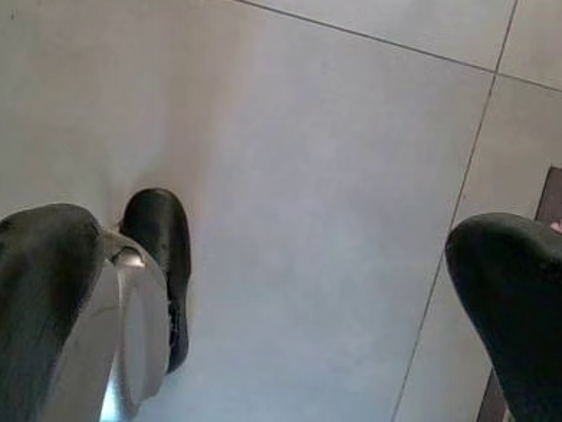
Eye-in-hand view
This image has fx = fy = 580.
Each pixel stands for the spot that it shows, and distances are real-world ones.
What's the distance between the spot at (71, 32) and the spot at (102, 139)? 11.5cm
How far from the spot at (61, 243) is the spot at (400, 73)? 56.4cm
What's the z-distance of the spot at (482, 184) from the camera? 63.0cm
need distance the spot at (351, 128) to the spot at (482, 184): 15.1cm
